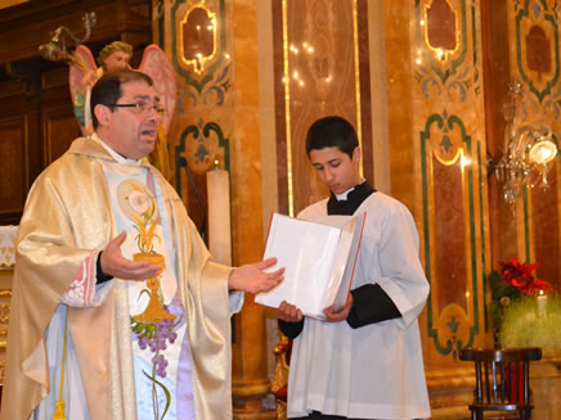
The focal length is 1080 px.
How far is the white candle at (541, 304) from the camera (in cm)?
735.9
